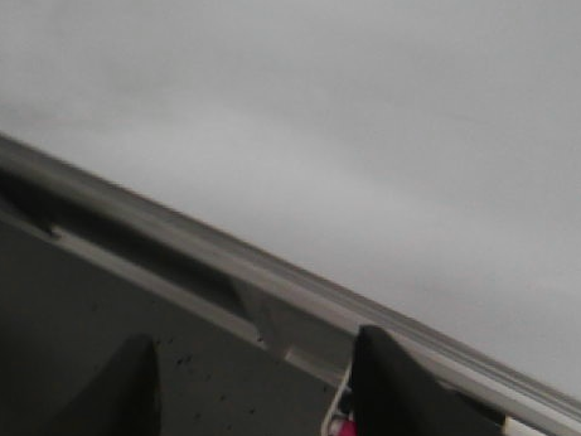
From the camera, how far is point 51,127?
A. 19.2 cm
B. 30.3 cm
B

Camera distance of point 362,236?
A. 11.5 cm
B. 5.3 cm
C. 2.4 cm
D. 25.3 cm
D

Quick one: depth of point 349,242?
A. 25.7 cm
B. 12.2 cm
A

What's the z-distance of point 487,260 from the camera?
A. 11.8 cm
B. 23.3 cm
B

